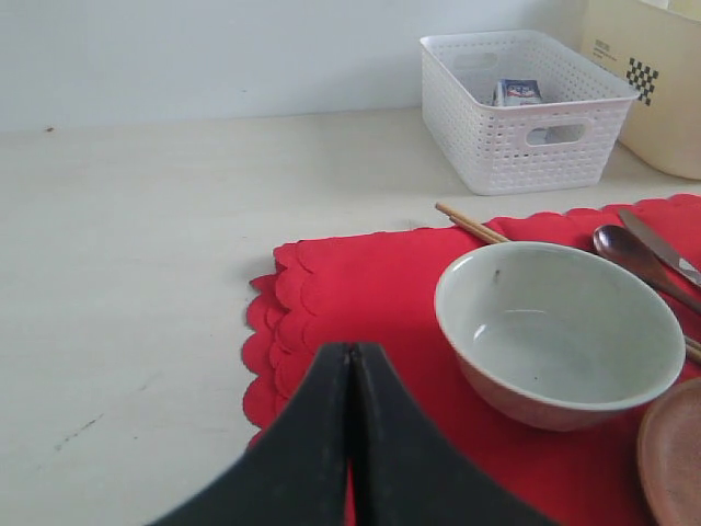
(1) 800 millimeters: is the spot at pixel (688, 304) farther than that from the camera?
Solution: No
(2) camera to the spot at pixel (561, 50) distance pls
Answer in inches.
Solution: 22.7 inches
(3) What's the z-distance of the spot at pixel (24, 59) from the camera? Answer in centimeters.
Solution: 59.0 centimeters
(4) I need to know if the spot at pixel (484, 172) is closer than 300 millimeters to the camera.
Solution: No
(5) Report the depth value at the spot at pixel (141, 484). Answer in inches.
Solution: 11.1 inches
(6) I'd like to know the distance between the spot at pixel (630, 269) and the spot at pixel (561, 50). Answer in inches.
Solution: 11.3 inches
